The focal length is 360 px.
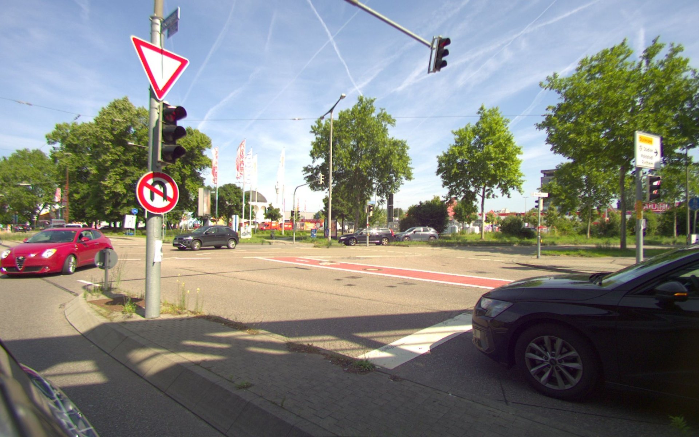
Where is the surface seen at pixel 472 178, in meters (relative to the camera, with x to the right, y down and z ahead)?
(13.41, -3.91, 37.90)

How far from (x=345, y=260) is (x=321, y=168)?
20.6 metres

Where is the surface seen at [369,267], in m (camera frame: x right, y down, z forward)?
(1.00, 1.90, 14.16)

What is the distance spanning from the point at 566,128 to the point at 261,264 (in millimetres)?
18312

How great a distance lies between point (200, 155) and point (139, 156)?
1038cm

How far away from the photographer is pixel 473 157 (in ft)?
131

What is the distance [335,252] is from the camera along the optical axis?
22378 millimetres

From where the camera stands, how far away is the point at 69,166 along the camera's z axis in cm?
6997

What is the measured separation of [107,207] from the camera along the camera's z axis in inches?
2283

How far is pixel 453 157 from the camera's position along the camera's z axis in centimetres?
3910

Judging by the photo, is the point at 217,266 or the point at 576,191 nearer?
the point at 217,266

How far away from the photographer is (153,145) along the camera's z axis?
5891 centimetres

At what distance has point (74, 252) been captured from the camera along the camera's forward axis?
1165 cm

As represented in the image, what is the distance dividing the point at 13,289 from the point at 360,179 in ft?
97.9

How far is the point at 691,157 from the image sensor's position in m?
19.7

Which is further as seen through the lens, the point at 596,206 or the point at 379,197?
the point at 596,206

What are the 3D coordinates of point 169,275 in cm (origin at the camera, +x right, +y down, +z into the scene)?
(-548, 179, 1138)

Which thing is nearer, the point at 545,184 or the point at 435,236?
the point at 435,236

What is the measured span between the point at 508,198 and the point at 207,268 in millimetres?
36716

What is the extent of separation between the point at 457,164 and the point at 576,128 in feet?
63.4

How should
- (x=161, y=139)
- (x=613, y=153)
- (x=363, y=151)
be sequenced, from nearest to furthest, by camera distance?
(x=613, y=153) → (x=363, y=151) → (x=161, y=139)

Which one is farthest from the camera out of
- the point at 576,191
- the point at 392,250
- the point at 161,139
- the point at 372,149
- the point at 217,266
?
the point at 161,139

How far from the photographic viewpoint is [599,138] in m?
19.4
